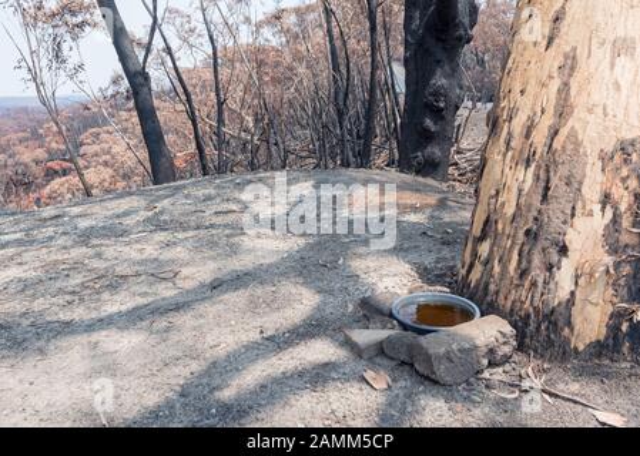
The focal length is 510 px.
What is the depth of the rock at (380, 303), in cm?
179.9
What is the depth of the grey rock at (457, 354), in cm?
144.2
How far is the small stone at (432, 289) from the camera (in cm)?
193.2
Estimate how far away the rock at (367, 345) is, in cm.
158.1
